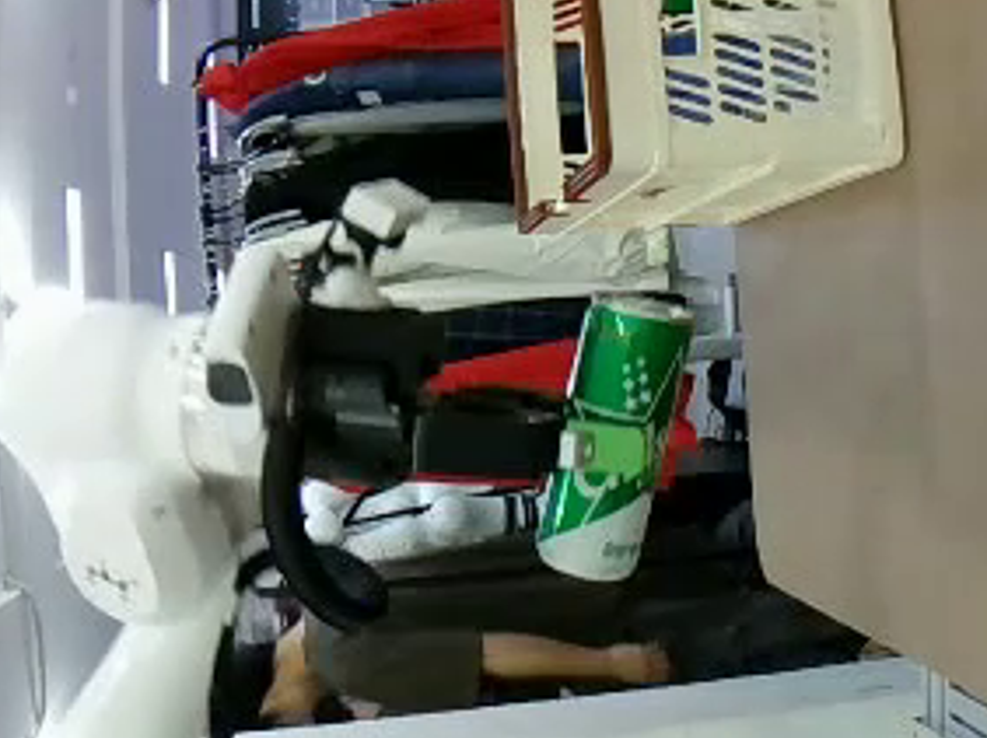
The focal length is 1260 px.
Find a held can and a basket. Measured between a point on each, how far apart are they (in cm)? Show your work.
Held can: pixel (617, 435), depth ~ 58.2 cm
Basket: pixel (726, 19), depth ~ 75.2 cm
Offset across the image ~ 28.2 cm
Depth offset = 75.2 - 58.2 = 17.0 cm
Distance = sqrt(offset across the image**2 + depth offset**2) = sqrt(28.2**2 + 17.0**2) = 32.9 cm
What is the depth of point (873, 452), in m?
0.901
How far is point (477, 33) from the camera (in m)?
2.135
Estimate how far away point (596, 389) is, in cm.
58.3
